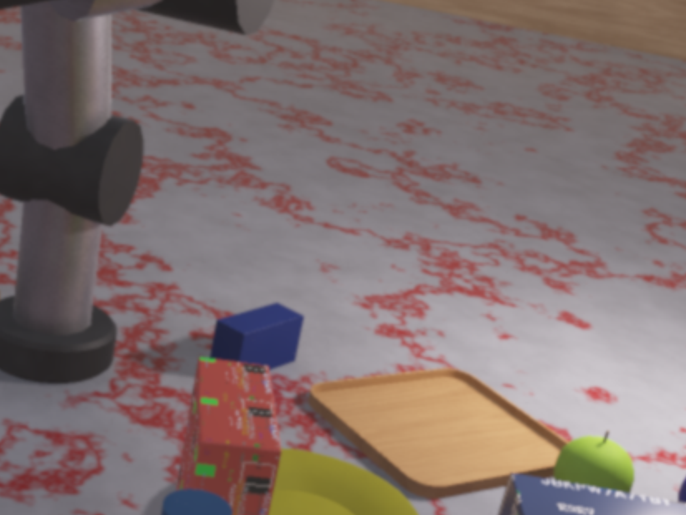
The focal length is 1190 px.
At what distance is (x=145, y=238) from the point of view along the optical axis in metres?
1.304

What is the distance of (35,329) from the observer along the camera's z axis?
946 millimetres

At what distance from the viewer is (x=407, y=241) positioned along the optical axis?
147.7cm

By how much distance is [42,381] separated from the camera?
937 mm

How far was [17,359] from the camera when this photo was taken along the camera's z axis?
0.930 metres

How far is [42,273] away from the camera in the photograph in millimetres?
930

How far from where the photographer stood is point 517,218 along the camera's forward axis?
1672 millimetres
